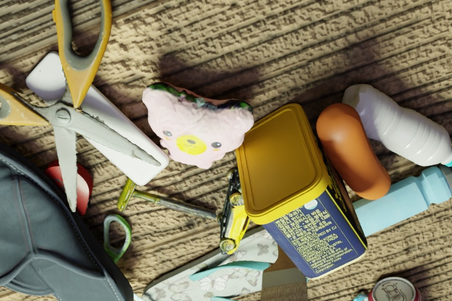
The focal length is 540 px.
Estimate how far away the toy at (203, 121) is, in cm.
51.3
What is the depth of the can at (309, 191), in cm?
51.5
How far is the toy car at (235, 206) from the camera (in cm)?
57.9
